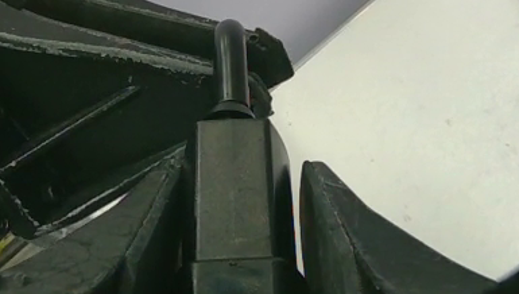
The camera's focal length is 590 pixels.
Operator: Roughly how far is the black lock located at (234, 246) from point (317, 235) in the actual scene?
A. 1.7 centimetres
B. 3.6 centimetres
Robot: A.
Operator: Let me know whether the black lock located at (234, 246) is farther from the camera than 28 centimetres.
A. Yes
B. No
Robot: B.
Operator: How far is point (421, 185) from where the picture was taken?
A. 9.0 centimetres
B. 65.2 centimetres
C. 17.4 centimetres
D. 33.7 centimetres
Robot: B.
